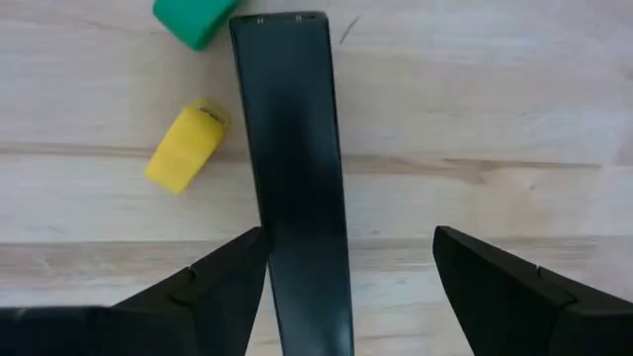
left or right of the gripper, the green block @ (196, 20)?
left
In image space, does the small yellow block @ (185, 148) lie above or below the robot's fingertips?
above
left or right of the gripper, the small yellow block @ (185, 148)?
left
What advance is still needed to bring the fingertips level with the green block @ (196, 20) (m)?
around 0.022 meters
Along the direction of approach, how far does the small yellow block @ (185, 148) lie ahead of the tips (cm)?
around 2.2 centimeters
